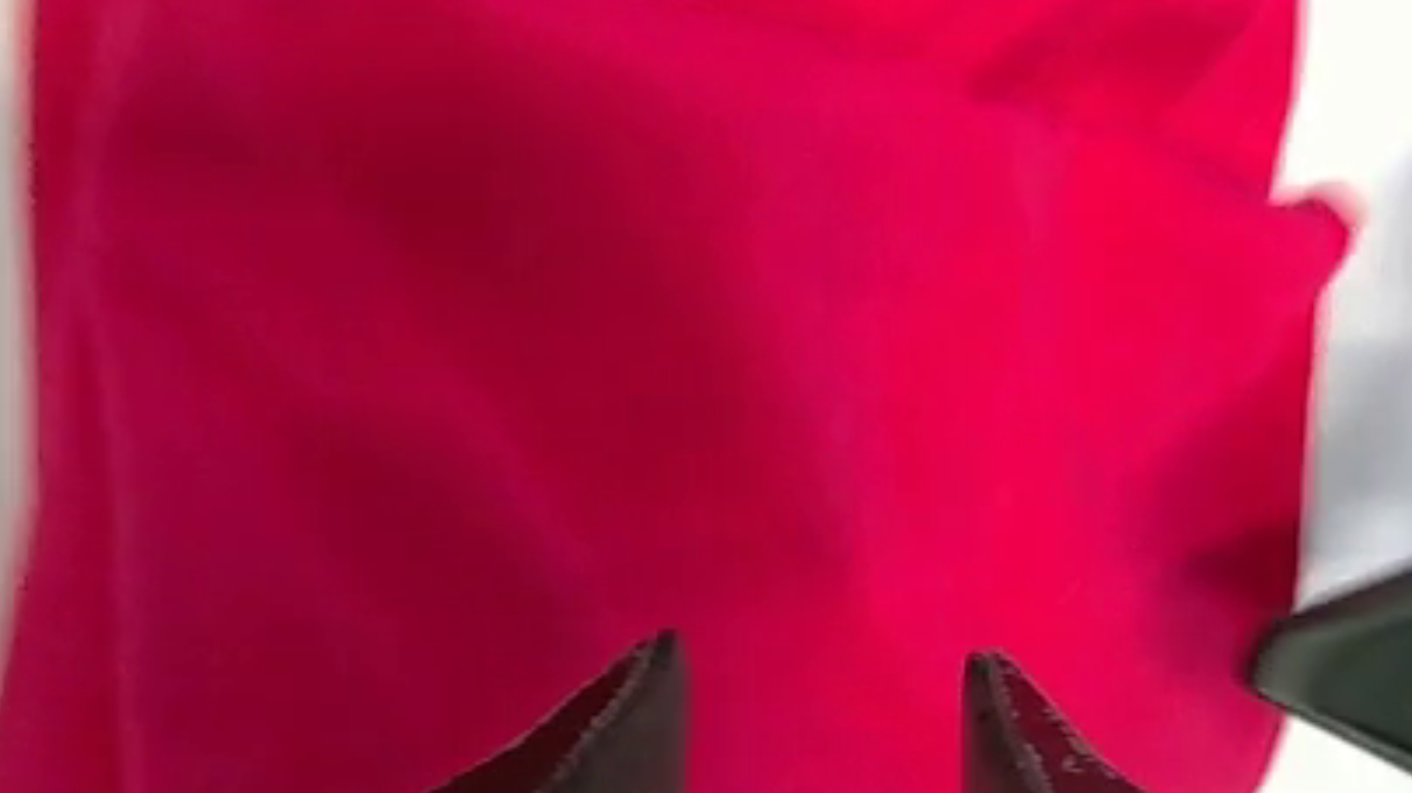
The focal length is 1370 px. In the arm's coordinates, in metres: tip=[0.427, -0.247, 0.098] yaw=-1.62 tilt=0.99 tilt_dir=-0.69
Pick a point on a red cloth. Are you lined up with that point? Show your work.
Red cloth: at (658, 137)
Spot straight below the gripper: (495, 573)
Error right in the picture ≈ 0.025 m
Error up in the picture ≈ 0.065 m
Picture right, in the arm's axes = (cos(yaw), sin(yaw)) = (cos(-1.62), sin(-1.62)) = (-0.049, -0.999)
Picture up, in the arm's axes = (-sin(yaw), cos(yaw)) = (0.999, -0.049)
Move = error right · picture right + error up · picture up = 0.025 · (-0.049, -0.999) + 0.065 · (0.999, -0.049) = (0.064, -0.028) m
Goal = tip + move = (0.427, -0.247) + (0.064, -0.028) = (0.491, -0.275) m
Length of the move = √(0.064² + (-0.028)²) = 0.070 m
Lined up (within 0.02 m)? 0.070 ≥ 0.02, so no
